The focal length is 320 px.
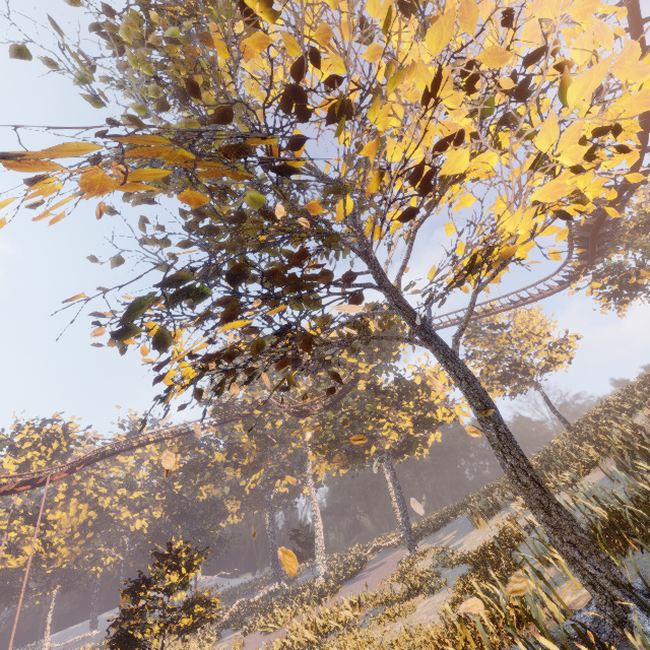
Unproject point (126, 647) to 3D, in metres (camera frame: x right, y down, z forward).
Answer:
(-10.48, 17.02, 17.16)

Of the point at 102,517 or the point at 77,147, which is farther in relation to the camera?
the point at 102,517

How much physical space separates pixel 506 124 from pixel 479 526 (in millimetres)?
24399

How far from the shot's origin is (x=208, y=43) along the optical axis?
516cm

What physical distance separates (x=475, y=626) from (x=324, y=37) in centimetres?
1215

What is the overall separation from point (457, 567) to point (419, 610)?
4.02 m

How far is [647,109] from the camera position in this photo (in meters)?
4.04

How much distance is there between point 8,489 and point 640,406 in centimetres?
4556

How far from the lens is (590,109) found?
14.6 feet

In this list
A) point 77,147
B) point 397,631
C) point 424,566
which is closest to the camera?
point 77,147

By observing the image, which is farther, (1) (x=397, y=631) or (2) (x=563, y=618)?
(1) (x=397, y=631)

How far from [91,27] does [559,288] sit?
31693mm

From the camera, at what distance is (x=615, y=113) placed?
4973mm

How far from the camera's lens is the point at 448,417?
95.3 ft

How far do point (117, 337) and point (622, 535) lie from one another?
12.2 metres

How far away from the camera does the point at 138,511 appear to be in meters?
64.9

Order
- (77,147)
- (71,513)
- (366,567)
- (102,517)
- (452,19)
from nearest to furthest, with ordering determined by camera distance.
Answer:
1. (77,147)
2. (452,19)
3. (366,567)
4. (71,513)
5. (102,517)

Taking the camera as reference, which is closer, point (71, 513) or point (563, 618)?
point (563, 618)

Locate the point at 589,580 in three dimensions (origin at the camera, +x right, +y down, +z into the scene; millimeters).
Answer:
(4207, 4062, 5168)

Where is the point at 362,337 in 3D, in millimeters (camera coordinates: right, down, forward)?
(757, 259, 6637)

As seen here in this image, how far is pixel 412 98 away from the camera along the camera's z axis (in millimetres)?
3582

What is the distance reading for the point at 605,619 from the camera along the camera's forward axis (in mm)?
4750

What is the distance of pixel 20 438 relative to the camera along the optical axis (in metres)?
43.8
